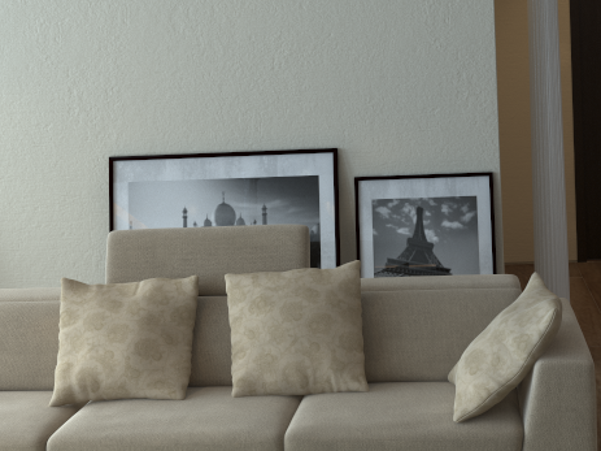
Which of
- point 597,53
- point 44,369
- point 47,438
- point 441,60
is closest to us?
point 47,438

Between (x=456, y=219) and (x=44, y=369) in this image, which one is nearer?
(x=44, y=369)

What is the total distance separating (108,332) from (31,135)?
212 cm

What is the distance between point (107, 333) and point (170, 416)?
45cm

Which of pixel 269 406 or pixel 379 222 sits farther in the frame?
pixel 379 222

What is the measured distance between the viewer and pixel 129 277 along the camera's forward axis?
4500 mm

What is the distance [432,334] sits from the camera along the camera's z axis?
13.9ft

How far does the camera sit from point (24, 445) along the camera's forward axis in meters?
3.90

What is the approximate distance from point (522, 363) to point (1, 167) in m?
3.41

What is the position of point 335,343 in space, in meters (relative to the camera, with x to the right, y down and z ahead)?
(0.13, 0.42, 4.13)

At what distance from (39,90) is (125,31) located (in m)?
0.55

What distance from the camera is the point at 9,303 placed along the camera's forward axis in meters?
4.57

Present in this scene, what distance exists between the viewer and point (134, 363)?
164 inches

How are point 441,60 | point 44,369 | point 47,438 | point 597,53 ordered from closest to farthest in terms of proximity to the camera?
point 47,438 < point 44,369 < point 441,60 < point 597,53

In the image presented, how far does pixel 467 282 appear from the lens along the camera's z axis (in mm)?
4401

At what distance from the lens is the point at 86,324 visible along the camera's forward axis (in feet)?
14.1

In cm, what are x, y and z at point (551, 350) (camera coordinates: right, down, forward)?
(82, 41, 374)

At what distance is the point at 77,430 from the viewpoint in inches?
155

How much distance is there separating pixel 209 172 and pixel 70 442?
7.46 feet

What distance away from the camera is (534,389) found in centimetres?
364

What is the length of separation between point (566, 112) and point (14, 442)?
564 cm

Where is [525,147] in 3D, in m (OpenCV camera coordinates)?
(1.69, -0.59, 8.56)
